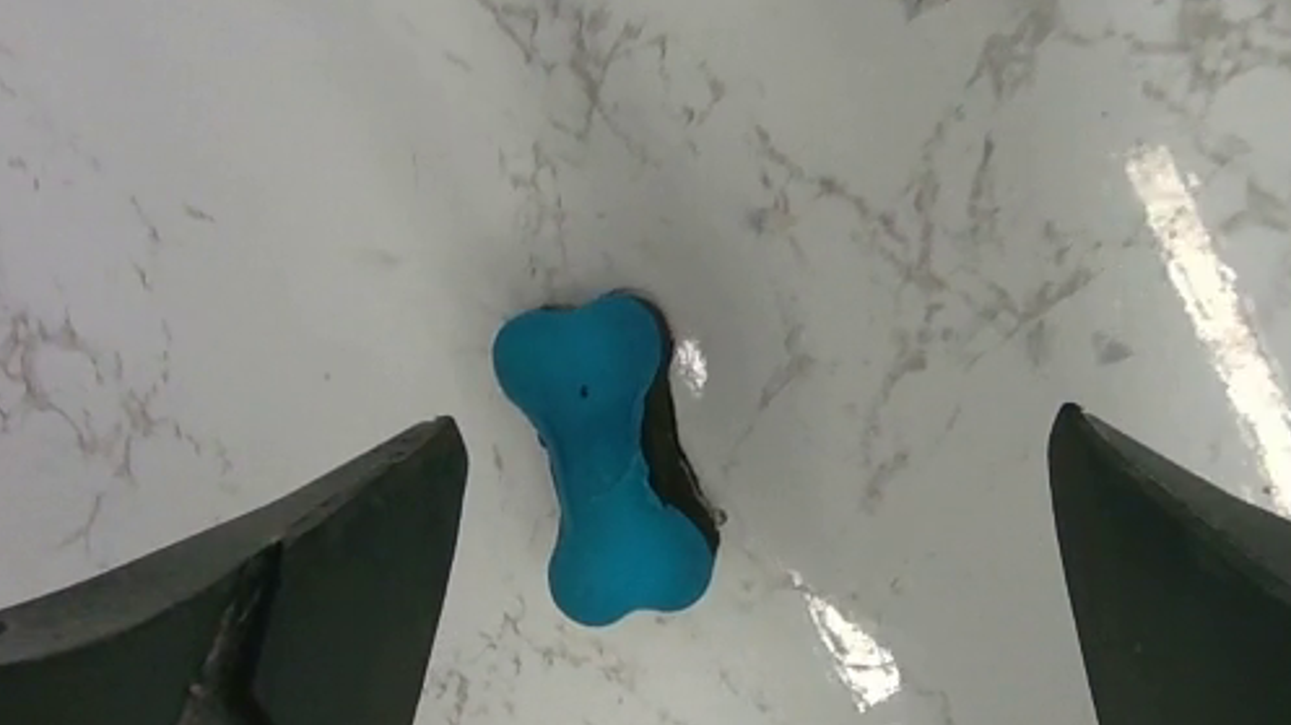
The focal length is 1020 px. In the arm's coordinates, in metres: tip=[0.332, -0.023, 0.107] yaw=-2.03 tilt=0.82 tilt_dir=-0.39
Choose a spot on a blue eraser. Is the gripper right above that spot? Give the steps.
Blue eraser: pixel (583, 372)
Spot straight below the gripper: (783, 367)
Offset right in the image ≈ -0.041 m
Offset up in the image ≈ 0.002 m
Image right, in the arm's axes = (cos(yaw), sin(yaw)) = (cos(-2.03), sin(-2.03)) = (-0.443, -0.896)
Image up, in the arm's axes = (-sin(yaw), cos(yaw)) = (0.896, -0.443)
Move = offset right × image right + offset up × image up = -0.041 × (-0.443, -0.896) + 0.002 × (0.896, -0.443) = (0.020, 0.036) m
Target = tip + move = (0.332, -0.023) + (0.020, 0.036) = (0.352, 0.013) m
Distance to move = √(0.020² + 0.036²) = 0.041 m
Lined up (within 0.02 m)? 0.041 ≥ 0.02, so no
